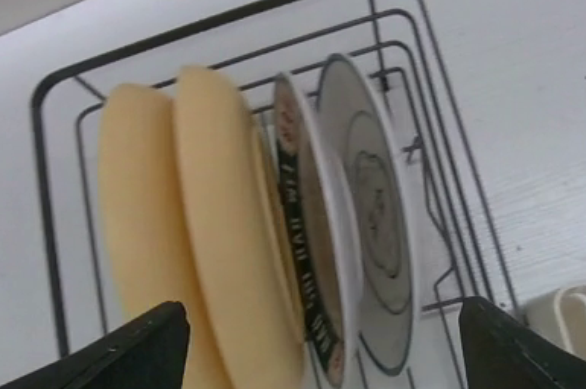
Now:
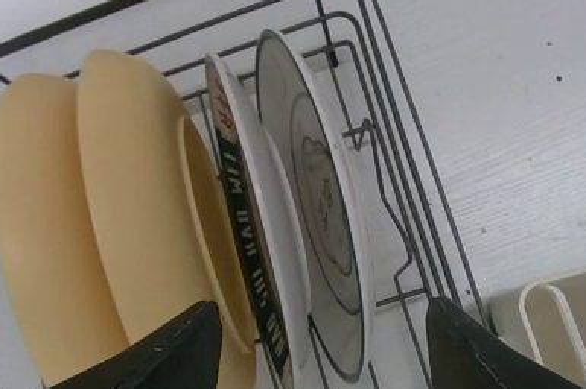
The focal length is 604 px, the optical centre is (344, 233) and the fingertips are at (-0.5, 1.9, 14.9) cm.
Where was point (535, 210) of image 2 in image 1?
[568, 231]
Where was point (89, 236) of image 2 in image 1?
[179, 231]
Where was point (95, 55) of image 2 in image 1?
[186, 68]
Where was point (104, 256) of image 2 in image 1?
[195, 249]
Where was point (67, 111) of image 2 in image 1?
[162, 117]
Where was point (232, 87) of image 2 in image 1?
[305, 101]
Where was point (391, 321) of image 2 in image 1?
[429, 328]
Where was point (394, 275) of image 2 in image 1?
[434, 284]
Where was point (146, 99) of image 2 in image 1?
[227, 109]
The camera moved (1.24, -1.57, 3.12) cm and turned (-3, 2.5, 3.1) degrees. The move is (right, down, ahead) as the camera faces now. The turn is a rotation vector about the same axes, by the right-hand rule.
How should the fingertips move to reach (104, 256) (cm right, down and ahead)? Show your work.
In image 1: (195, 249)
Lens distortion: small
Corrected for the turn = (195, 249) rotated by (3, -2.5, -3.1) degrees = (167, 226)
Shift in x = 167 - 104 = 63 px
Pixels from centre = 167 - 344 = -177 px
Depth = (focal length * move right - pixels from centre * move ahead) / shift = (604 * 1.24 - (-177) * 3.12) / 63 = (748.96 - (-552.24)) / 63 = 1301.2 / 63 = 20.7 cm
Right of the camera = (x - centre x) * depth / focal length = (104 - 344) * 20.7 / 604 = -8.2 cm
Down from the camera = (y - centre y) * depth / focal length = (256 - 233) * 20.7 / 604 = 0.8 cm
From the fingertips = (right, down, depth) - fingertips = (-8.2, 0.8, 20.7) - (-0.5, 1.9, 14.9) = (-7.7, -1.1, 5.8) cm
Between the fingers? no
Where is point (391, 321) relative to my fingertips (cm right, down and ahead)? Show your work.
In image 1: (429, 328)
Lens distortion: small
Corrected for the turn = (429, 328) rotated by (3, -2.5, -3.1) degrees = (406, 291)
Shift in y = 291 - 321 = -30 px
Pixels from centre = 291 - 233 = 58 px
Depth = (focal length * move down - pixels from centre * move ahead) / shift = (604 * (-1.57) - 58 * 3.12) / (-30) = (-948.28 - 180.96) / (-30) = -1129.24 / (-30) = 37.6 cm
Right of the camera = (x - centre x) * depth / focal length = (391 - 344) * 37.6 / 604 = 2.9 cm
Down from the camera = (y - centre y) * depth / focal length = (321 - 233) * 37.6 / 604 = 5.5 cm
From the fingertips = (right, down, depth) - fingertips = (2.9, 5.5, 37.6) - (-0.5, 1.9, 14.9) = (3.4, 3.6, 22.7) cm
Between the fingers? no
